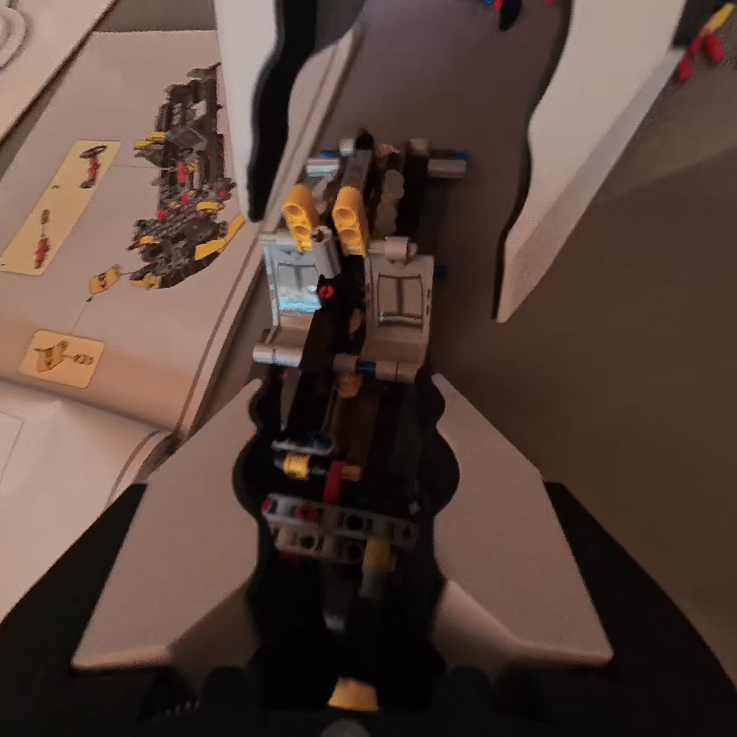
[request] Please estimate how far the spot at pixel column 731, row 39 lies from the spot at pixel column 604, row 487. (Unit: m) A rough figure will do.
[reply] I'd say 0.22 m.
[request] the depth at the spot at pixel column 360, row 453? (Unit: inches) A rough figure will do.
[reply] Looks like 6 in.
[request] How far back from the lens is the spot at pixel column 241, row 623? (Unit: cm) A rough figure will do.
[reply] The spot at pixel column 241, row 623 sits about 6 cm away.
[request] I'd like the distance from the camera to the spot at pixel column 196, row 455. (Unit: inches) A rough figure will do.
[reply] Around 4 in.
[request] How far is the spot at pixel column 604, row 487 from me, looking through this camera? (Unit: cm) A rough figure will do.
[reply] Somewhere near 15 cm.
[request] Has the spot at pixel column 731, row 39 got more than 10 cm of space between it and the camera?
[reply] Yes
